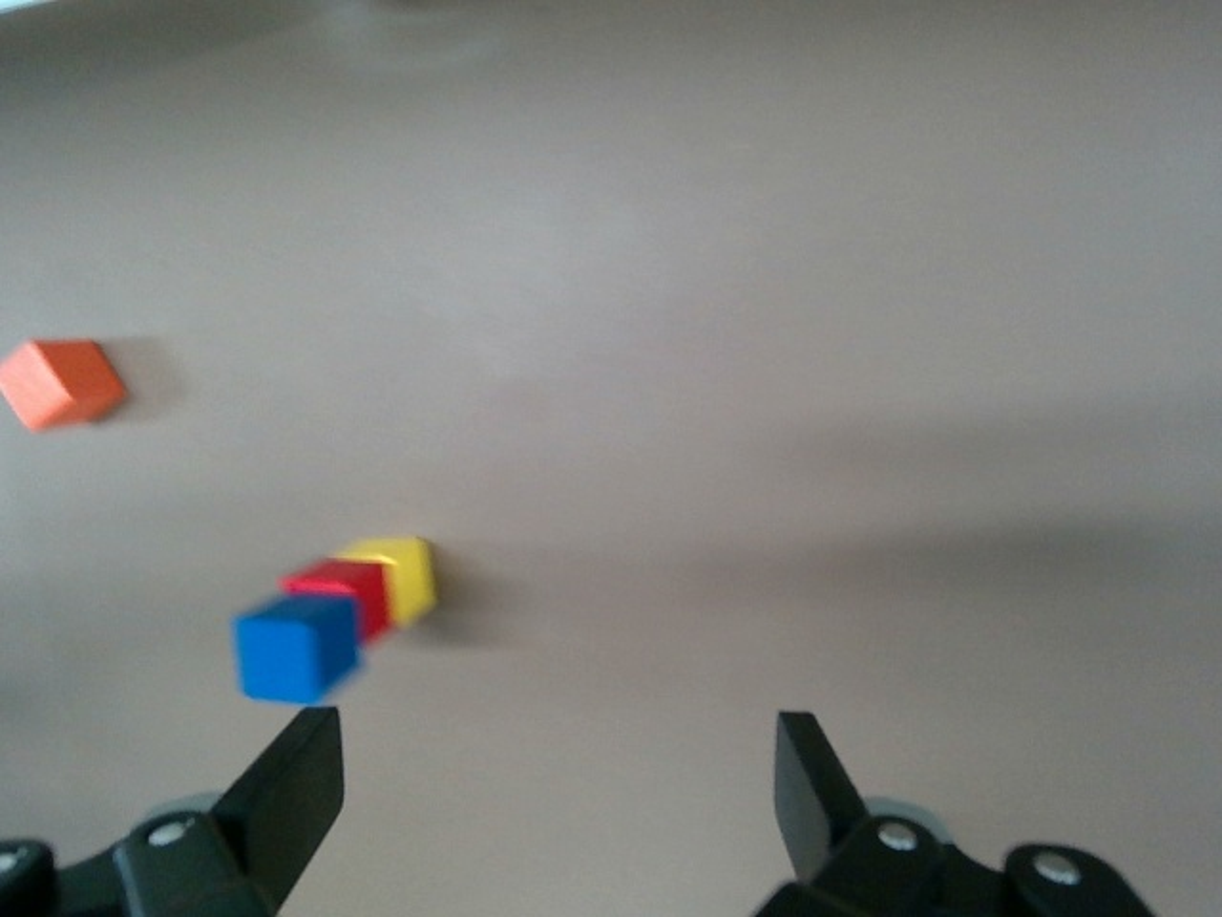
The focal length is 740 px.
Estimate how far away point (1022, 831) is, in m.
0.49
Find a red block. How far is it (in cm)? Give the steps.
Pixel: (333, 577)
Edge pixels: (313, 565), (389, 616)
Span in pixels = sqrt((389 - 313)**2 + (616 - 565)**2) = 92 px
True span ~ 6.1 cm
Depth = focal length * true span / span in pixels = 740 * 6.1 / 92 = 49.1 cm
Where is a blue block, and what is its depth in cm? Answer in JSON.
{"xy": [298, 640], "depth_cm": 40.4}
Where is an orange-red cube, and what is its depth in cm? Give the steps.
Pixel: (58, 383)
Edge pixels: (63, 341), (63, 425)
Span in pixels = 425 - 341 = 84 px
True span ~ 6.2 cm
Depth = focal length * true span / span in pixels = 740 * 6.2 / 84 = 54.6 cm
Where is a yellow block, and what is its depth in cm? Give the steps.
Pixel: (405, 558)
Edge pixels: (372, 539), (431, 607)
Span in pixels = sqrt((431 - 372)**2 + (607 - 539)**2) = 90 px
True span ~ 6.5 cm
Depth = focal length * true span / span in pixels = 740 * 6.5 / 90 = 53.4 cm
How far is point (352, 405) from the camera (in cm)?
53.3
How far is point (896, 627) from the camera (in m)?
0.48
